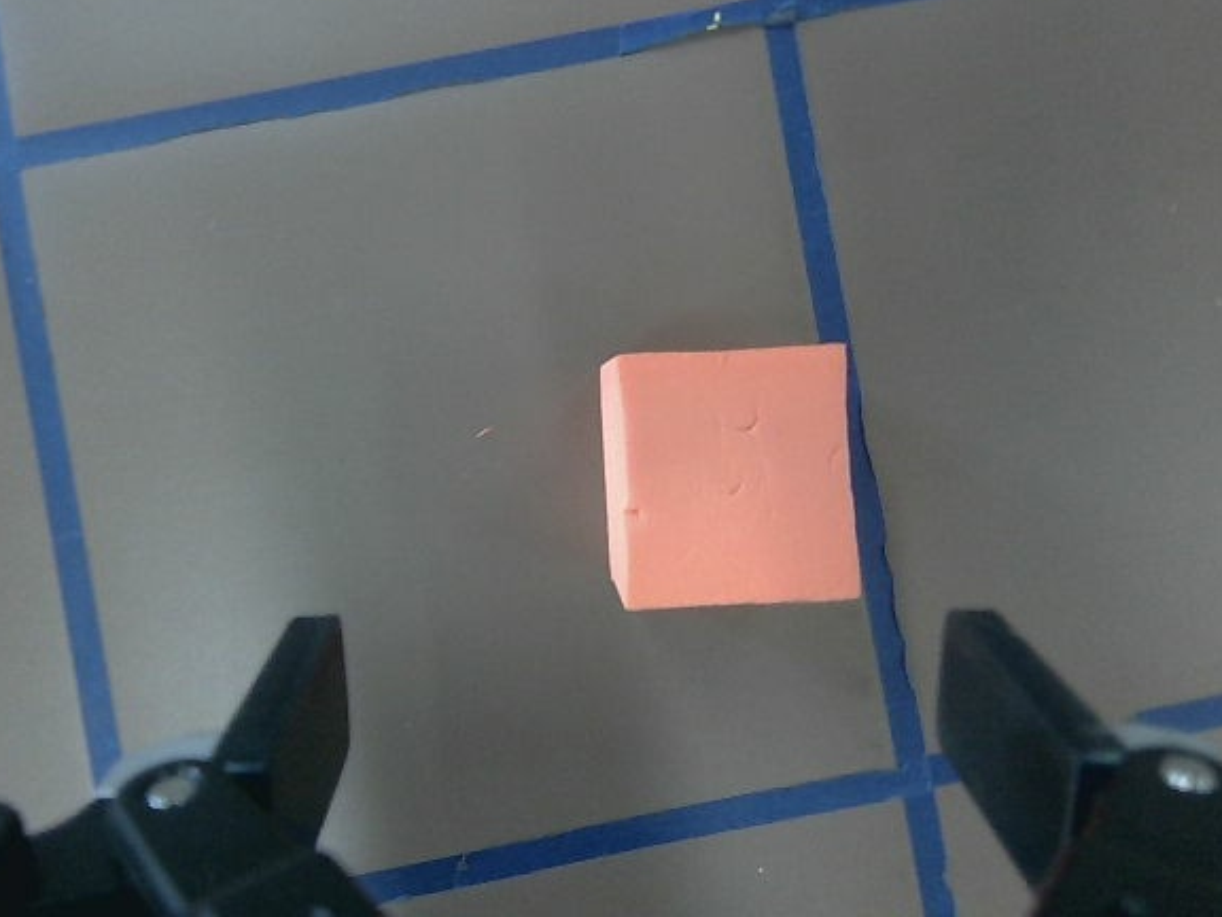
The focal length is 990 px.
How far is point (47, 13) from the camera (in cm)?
30.3
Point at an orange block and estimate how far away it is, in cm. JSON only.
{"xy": [728, 482], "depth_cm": 24.2}
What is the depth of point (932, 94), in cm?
30.6
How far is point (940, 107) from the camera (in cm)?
30.6
